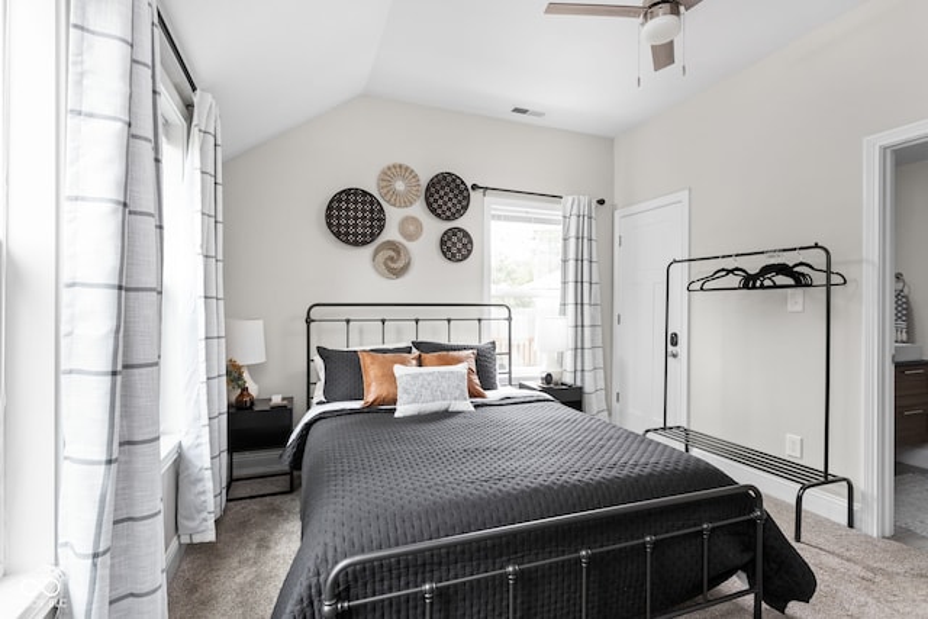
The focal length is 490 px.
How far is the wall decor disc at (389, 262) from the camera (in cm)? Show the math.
Edge pixels: (371, 259), (411, 259)
Actual size ≈ 31.5 cm
Size in the image = 411 - 371 = 40 px
Distance = focal length × actual size / size in the image = 490 × 31.5 / 40 = 385.9 cm
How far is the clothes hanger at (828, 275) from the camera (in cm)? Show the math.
Edge pixels: (787, 276), (846, 278)
Actual size ≈ 34.4 cm
Size in the image = √((846 - 787)² + (278 - 276)²) = 59 px
Distance = focal length × actual size / size in the image = 490 × 34.4 / 59 = 285.7 cm
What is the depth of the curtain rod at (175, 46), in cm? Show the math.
Edge pixels: (157, 11), (195, 91)
Actual size ≈ 37.5 cm
Size in the image = √((195 - 157)² + (91 - 11)²) = 89 px
Distance = focal length × actual size / size in the image = 490 × 37.5 / 89 = 206.5 cm
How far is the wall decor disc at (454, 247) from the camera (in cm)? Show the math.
Edge pixels: (456, 226), (456, 263)
Actual size ≈ 30.5 cm
Size in the image = 263 - 226 = 37 px
Distance = focal length × actual size / size in the image = 490 × 30.5 / 37 = 403.9 cm
